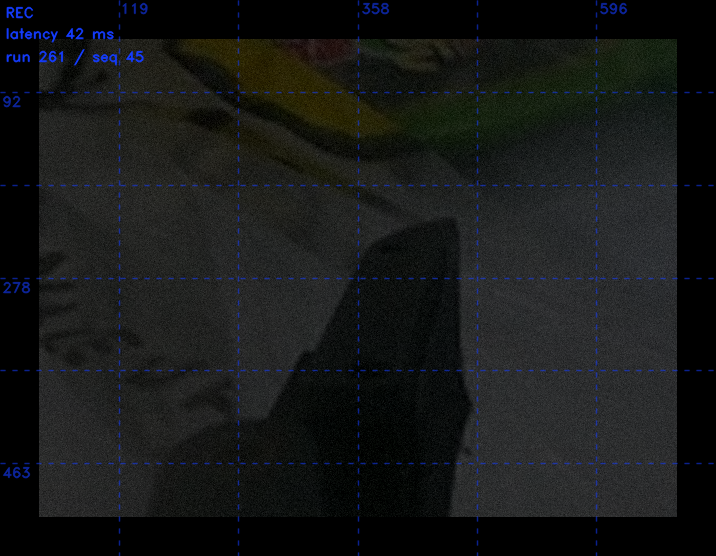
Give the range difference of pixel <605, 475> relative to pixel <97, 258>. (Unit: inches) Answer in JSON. {"answer_in": -1.8}
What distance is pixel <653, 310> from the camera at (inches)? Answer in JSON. {"answer_in": 7.6}
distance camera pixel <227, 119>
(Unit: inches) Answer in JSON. {"answer_in": 8.6}
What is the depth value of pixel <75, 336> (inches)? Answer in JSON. {"answer_in": 8.8}
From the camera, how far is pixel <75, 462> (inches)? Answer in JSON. {"answer_in": 8.6}
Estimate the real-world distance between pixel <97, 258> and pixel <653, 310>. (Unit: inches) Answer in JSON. {"answer_in": 4.9}
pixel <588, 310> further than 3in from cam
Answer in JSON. {"answer": true}
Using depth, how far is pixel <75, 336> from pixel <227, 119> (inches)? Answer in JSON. {"answer_in": 2.3}
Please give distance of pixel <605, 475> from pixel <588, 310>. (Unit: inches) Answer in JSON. {"answer_in": 1.4}
